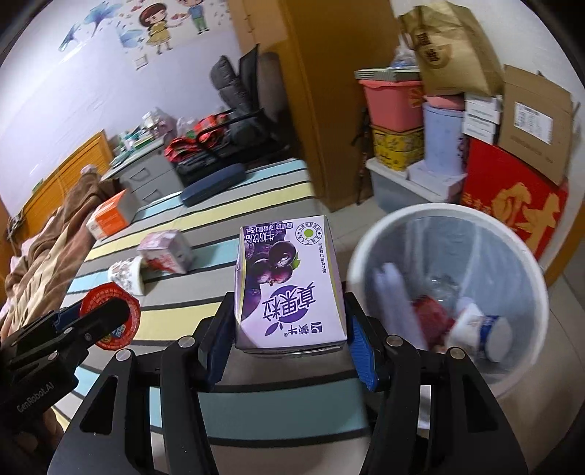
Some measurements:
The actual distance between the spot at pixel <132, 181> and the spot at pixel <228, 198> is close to 86 cm.
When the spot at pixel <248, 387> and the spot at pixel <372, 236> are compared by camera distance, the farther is the spot at pixel <372, 236>.
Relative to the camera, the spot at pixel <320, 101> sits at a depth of 72 cm.
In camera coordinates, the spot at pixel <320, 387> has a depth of 15 cm.
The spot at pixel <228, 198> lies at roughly 40 cm from the camera.
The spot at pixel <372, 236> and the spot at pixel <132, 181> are 113 cm apart.
